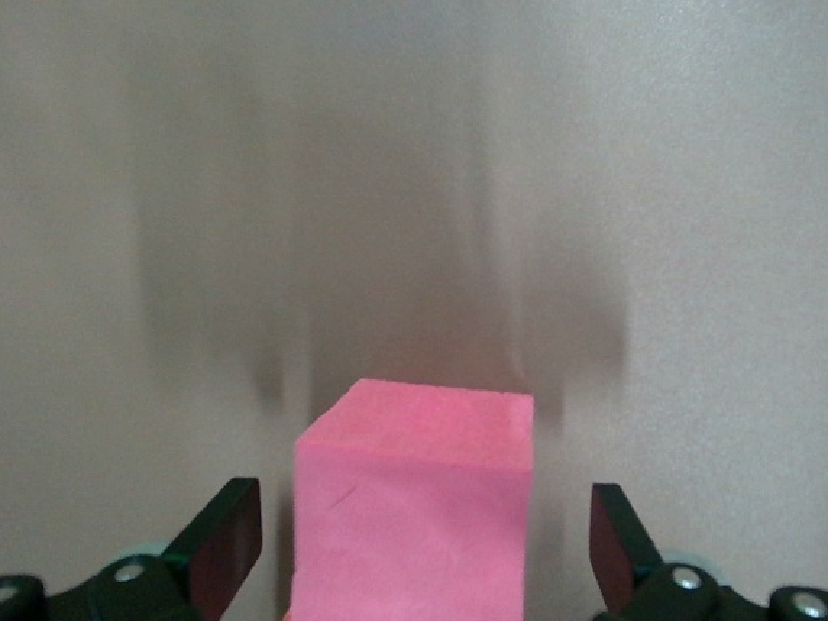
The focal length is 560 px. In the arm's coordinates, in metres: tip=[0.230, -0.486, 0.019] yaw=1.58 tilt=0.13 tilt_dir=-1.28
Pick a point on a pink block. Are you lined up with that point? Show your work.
Pink block: at (410, 507)
Going straight down, the gripper lands at: (426, 512)
Gap right in the image: about 0.003 m
Gap up in the image: about 0.018 m
Image right, in the arm's axes = (cos(yaw), sin(yaw)) = (cos(1.58), sin(1.58)) = (-0.009, 1.000)
Image up, in the arm's axes = (-sin(yaw), cos(yaw)) = (-1.000, -0.009)
Move = gap right * image right + gap up * image up = 0.003 * (-0.009, 1.000) + 0.018 * (-1.000, -0.009) = (-0.018, 0.003) m
Target = tip + move = (0.230, -0.486) + (-0.018, 0.003) = (0.212, -0.483) m
Length of the move = sqrt((-0.018)^2 + 0.003^2) = 0.018 m
Lined up (within 0.02 m)? 0.018 < 0.02, so yes
